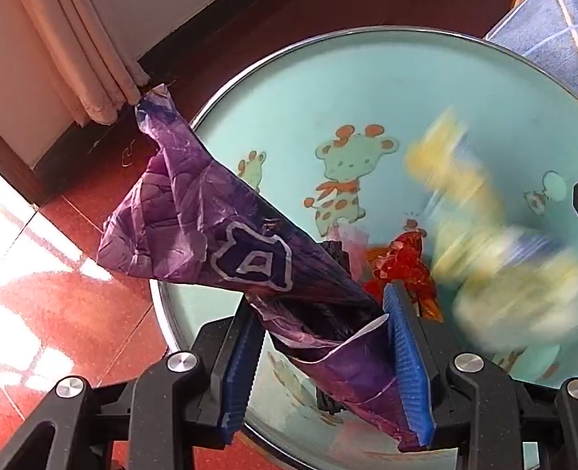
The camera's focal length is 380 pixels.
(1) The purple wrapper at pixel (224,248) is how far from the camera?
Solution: 97 millimetres
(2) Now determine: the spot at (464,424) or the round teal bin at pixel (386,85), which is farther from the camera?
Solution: The round teal bin at pixel (386,85)
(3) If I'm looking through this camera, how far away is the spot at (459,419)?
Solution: 66 millimetres
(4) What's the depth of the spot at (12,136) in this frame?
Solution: 751 millimetres
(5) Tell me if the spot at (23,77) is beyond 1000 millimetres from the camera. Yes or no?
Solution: No
